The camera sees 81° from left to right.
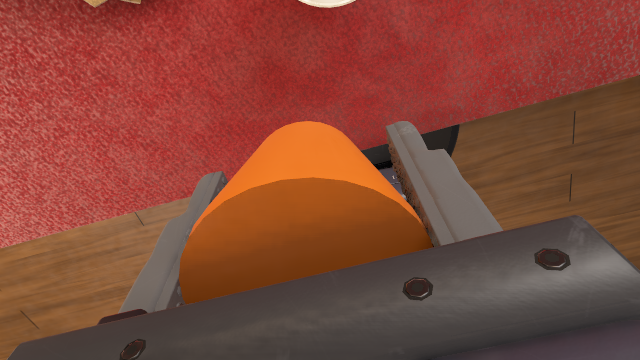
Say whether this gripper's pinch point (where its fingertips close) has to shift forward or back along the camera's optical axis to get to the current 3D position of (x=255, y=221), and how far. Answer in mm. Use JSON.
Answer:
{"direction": "back", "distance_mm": 67}

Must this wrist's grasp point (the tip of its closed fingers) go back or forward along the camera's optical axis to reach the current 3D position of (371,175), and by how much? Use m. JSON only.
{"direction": "back", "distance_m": 0.062}

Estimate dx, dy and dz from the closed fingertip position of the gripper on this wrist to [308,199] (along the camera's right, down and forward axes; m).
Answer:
(0.002, 0.009, -0.070)

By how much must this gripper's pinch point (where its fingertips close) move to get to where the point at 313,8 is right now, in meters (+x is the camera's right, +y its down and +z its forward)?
(-0.003, -0.192, 0.274)

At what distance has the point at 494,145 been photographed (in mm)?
1357

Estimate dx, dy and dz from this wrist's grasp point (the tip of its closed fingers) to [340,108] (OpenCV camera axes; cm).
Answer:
(3.1, -8.9, 33.4)

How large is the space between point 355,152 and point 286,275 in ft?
0.141

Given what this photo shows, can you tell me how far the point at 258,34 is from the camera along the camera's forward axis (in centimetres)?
44.2

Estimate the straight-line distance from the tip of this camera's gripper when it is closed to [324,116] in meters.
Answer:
0.348

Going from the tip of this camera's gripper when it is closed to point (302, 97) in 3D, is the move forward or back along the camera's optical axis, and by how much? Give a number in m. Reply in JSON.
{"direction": "forward", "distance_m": 0.325}

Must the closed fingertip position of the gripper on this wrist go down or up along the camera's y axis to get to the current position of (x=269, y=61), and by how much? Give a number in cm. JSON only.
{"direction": "up", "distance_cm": 14.0}

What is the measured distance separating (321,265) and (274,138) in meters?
0.051

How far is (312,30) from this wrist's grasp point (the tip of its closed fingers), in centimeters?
33.3

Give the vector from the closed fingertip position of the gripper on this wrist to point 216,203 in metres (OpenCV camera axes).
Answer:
(-0.020, 0.010, -0.068)

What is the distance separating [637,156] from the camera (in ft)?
4.583

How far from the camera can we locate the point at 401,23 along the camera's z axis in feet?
1.445

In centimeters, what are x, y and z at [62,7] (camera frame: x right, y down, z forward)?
(-28.9, -19.4, 42.1)

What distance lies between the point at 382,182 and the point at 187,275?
0.181ft

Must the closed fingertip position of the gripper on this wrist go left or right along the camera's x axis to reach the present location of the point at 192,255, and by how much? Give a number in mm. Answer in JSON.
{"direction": "left", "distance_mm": 27}

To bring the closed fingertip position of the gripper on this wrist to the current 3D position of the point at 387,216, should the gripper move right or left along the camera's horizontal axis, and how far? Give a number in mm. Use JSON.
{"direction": "right", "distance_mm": 21}
